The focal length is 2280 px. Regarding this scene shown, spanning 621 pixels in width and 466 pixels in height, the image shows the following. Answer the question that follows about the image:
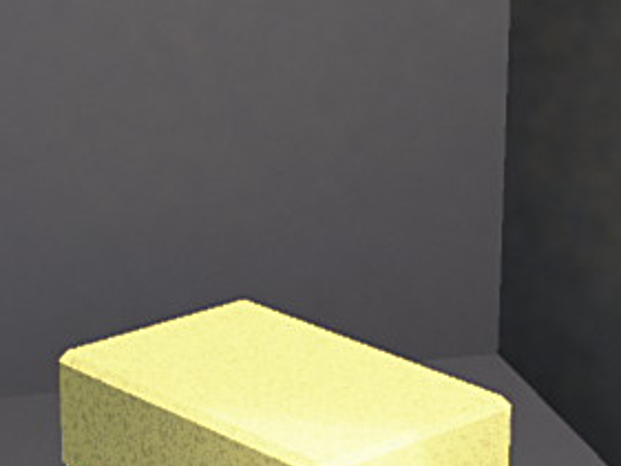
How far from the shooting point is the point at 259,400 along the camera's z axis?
0.51m

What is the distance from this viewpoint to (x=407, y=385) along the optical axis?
51.9cm

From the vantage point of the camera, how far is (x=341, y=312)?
2.049ft

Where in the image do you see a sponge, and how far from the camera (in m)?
[286, 453], 0.483 m

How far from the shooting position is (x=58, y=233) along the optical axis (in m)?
0.60

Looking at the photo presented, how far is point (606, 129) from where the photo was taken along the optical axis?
21.70 inches

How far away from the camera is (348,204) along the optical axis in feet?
2.02
